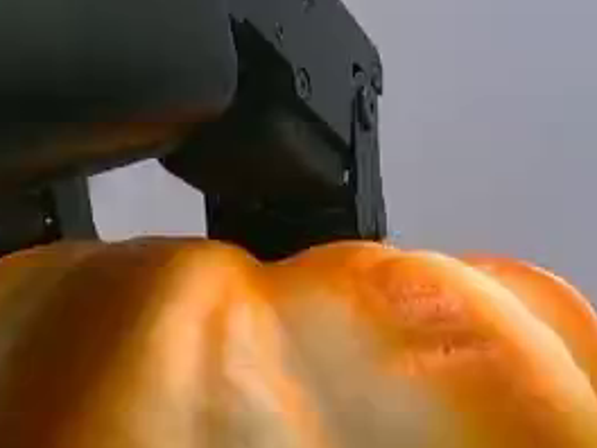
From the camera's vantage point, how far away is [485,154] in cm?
43.1

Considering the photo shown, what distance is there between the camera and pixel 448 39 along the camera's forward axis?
0.423 metres

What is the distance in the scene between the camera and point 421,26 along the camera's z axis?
424mm

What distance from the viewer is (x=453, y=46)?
42.4 centimetres

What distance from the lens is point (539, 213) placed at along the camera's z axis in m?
0.433

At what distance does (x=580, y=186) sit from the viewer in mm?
429

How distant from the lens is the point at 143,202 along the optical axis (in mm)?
446
